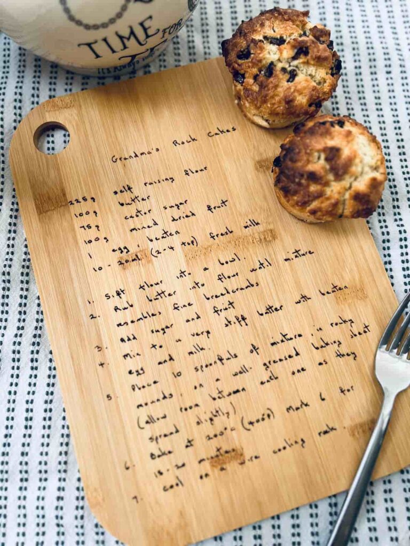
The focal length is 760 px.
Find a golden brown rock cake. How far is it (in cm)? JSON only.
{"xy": [281, 66], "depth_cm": 48.5}
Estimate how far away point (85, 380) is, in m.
0.48
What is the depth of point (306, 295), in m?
0.50
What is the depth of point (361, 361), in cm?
49.3
